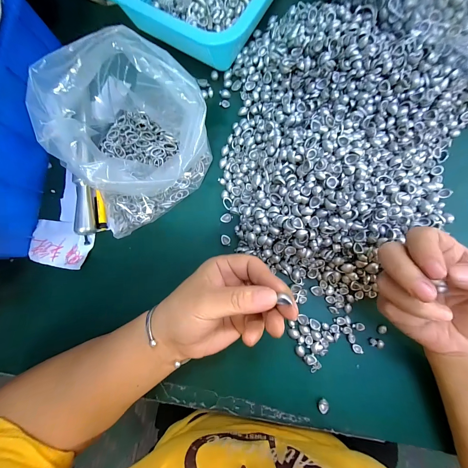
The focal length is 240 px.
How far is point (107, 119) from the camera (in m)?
0.197
